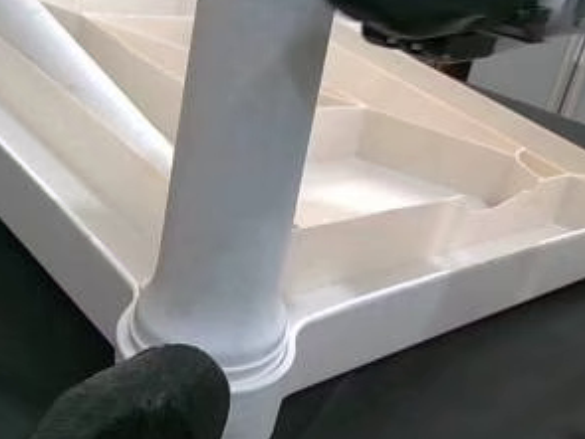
- From the camera, how far is the surface at (121, 116) (mm)? Tell me briefly.
- About 408 mm from the camera.
- Judging by depth only, is the surface at (413, 235) nearer to the viewer than the surface at (201, 151)? Reply YES or NO.
- NO.
- How far do you reckon the surface at (121, 116) is from the surface at (125, 342) (mm)? Tell me briefly.
- I get 183 mm.
